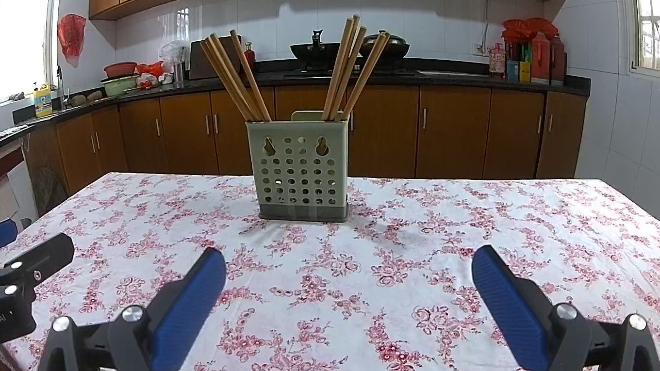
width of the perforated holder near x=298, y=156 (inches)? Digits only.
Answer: 5.1
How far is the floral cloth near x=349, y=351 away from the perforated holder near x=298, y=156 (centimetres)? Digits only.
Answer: 24.9
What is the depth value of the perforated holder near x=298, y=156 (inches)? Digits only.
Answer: 15.2
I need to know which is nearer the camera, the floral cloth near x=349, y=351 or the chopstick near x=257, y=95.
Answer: floral cloth
